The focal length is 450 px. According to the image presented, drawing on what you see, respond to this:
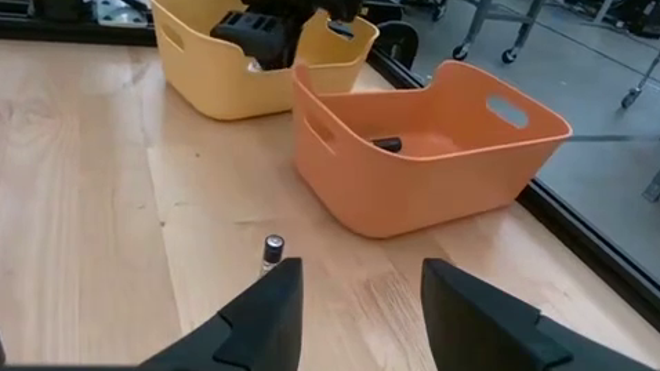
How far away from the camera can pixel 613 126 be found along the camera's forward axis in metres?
3.16

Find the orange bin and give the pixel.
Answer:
[432, 146]

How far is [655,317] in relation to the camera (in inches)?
12.01

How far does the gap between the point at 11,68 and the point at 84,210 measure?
219mm

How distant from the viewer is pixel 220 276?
26.2 centimetres

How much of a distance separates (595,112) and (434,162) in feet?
11.88

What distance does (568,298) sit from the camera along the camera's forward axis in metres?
0.31

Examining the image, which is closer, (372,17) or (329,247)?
(329,247)

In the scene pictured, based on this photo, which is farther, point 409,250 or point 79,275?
point 409,250

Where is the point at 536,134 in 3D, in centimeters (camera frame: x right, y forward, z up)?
(17.1, 37.6, 4.2)

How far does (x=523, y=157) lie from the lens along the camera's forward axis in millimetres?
317

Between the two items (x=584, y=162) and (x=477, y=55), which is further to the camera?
(x=477, y=55)

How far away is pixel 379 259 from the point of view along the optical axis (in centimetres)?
30.2

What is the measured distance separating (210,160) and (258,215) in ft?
0.24

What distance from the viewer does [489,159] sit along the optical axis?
0.29m

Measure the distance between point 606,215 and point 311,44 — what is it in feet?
7.02

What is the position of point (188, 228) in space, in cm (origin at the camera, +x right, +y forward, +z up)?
(-9.1, 28.8, -2.8)

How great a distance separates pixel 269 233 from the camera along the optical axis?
301mm

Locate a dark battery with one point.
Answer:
(383, 144)
